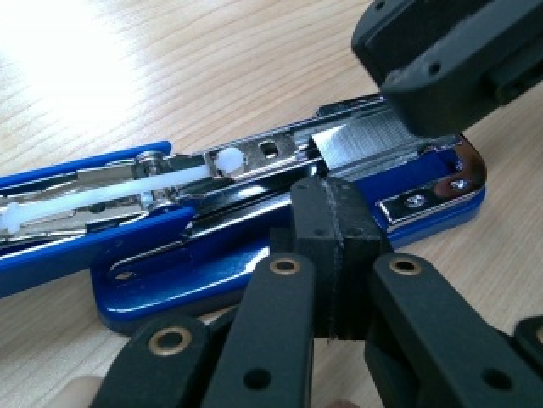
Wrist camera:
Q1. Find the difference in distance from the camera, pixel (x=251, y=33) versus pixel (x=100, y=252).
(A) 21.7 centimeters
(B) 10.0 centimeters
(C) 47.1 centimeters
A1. B

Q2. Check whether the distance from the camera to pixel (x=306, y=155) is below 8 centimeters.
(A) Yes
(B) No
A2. B

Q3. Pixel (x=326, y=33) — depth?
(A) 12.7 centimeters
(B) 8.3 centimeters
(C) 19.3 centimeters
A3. C

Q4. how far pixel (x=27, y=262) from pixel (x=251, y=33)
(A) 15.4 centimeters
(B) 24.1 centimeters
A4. A

